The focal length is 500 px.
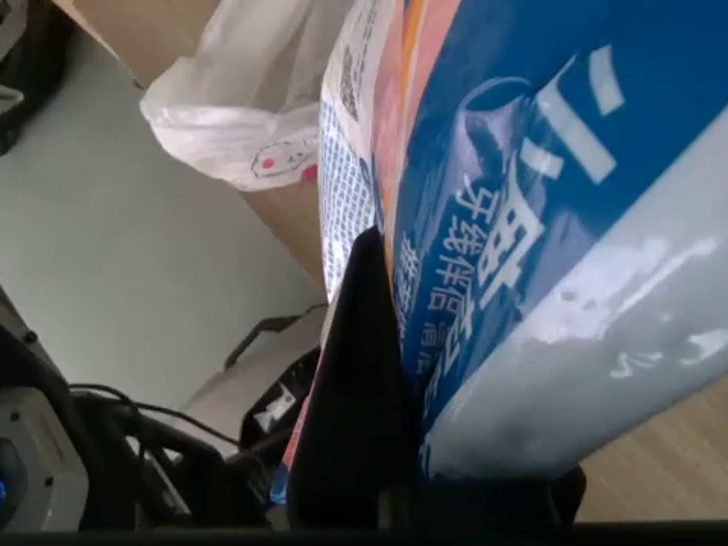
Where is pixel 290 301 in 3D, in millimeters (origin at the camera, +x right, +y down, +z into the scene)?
(-186, 70, 1249)

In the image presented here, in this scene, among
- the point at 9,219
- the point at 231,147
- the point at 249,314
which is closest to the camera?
the point at 231,147

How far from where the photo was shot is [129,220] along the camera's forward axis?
1.475 meters

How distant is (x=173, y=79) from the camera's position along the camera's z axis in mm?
490

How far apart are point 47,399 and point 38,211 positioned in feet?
5.021

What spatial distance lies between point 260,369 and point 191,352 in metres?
0.420

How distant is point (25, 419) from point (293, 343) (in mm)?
655

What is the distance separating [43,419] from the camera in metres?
0.332

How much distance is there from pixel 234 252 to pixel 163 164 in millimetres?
410

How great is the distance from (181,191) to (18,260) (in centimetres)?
61.2

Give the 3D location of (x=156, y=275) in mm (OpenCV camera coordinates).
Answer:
(-589, 6, 1397)

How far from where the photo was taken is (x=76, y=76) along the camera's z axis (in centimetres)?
171.7

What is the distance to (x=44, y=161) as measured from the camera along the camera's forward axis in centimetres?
165.2

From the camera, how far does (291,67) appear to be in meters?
0.521

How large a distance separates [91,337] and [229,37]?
117.6 centimetres

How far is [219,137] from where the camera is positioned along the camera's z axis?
1.478ft

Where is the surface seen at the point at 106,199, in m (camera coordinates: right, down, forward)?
(-0.802, -0.230, 1.525)

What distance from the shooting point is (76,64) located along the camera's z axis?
5.682 feet

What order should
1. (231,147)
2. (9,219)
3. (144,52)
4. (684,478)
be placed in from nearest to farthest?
(684,478)
(231,147)
(144,52)
(9,219)

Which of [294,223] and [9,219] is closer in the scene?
[294,223]

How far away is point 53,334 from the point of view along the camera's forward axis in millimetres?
1440

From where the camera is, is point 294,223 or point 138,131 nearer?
point 294,223

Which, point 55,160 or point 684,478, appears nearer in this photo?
point 684,478
